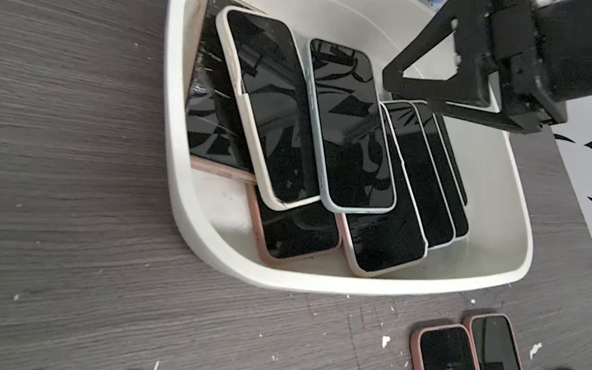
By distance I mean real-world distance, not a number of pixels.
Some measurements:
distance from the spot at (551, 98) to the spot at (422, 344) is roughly 22.6 cm
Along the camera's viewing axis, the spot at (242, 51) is 29.9 cm out.
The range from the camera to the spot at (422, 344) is 35.6 cm.
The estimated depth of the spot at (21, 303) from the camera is 23.2 cm.
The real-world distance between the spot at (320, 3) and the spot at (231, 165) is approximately 18.7 cm.
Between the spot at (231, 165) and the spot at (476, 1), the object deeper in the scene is the spot at (231, 165).
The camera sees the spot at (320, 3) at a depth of 38.2 cm.
